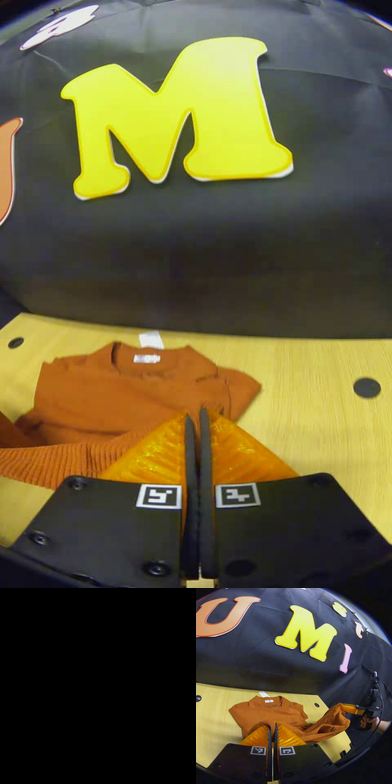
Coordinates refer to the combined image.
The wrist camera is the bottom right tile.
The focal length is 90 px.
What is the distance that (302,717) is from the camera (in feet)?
1.605

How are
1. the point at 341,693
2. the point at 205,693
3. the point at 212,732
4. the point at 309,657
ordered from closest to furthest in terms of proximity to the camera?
the point at 212,732 → the point at 205,693 → the point at 309,657 → the point at 341,693

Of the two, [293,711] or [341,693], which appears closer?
[293,711]

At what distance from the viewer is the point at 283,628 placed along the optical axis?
1.087ft

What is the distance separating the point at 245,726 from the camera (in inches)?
10.60

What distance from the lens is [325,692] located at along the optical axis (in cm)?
89.1

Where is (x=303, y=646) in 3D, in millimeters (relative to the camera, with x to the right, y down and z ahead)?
(65, -249, 441)

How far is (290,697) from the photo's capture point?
0.615m

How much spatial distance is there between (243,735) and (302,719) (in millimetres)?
325

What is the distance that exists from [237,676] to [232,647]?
18.0 cm

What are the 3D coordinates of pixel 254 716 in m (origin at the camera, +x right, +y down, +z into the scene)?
(-0.172, 0.155, 0.339)

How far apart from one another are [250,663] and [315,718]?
21.80 inches

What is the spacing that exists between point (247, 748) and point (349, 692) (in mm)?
1167

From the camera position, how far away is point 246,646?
1.014 feet

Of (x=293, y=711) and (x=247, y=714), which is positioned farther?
(x=293, y=711)

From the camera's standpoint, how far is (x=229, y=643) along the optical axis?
0.841 ft

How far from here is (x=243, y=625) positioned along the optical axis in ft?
0.784
